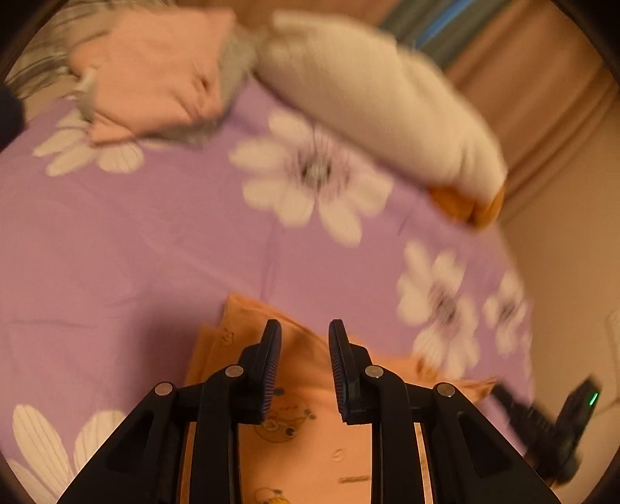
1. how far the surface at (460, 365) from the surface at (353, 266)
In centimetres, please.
It's about 23.5 centimetres.
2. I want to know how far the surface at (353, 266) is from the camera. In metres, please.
Its depth is about 0.282 metres.
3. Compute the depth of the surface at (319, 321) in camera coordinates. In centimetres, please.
I'd estimate 22.0 centimetres.
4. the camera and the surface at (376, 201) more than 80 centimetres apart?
No
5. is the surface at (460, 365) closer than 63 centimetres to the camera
Yes
